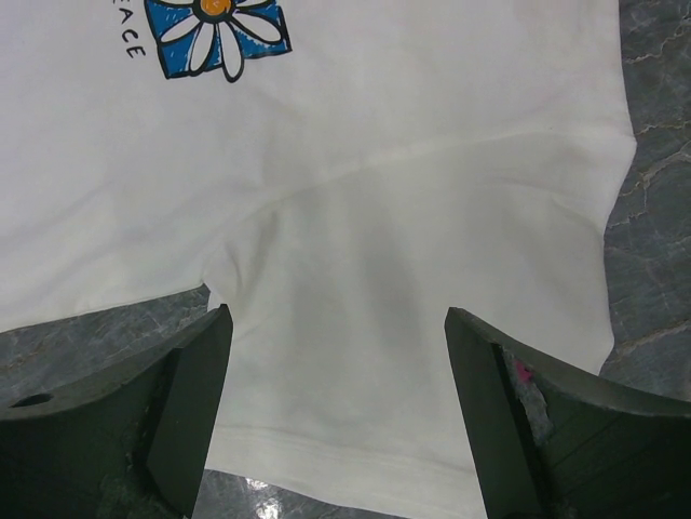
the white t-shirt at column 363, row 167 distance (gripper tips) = 9.8 centimetres.
